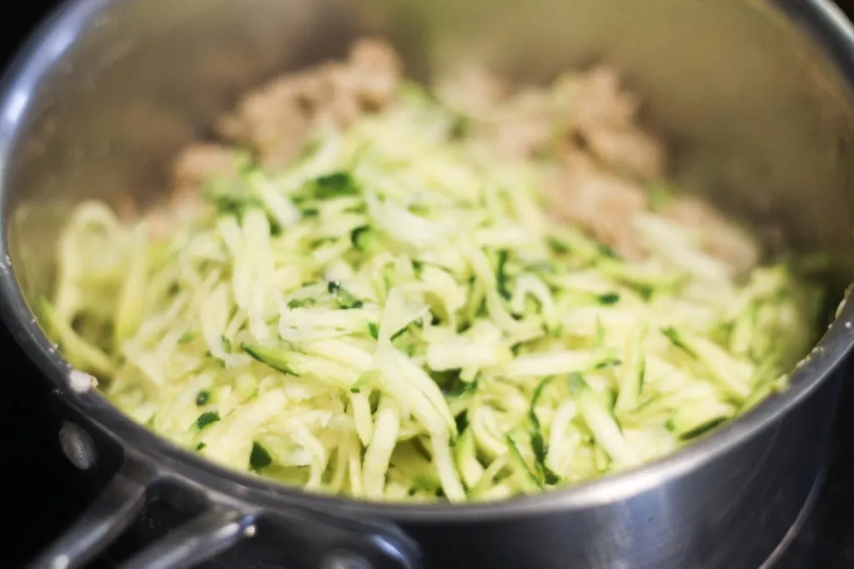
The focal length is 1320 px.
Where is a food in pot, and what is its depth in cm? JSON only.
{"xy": [429, 291], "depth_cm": 30.4}
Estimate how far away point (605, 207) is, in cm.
35.5
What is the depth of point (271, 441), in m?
0.279
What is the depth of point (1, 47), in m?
0.368
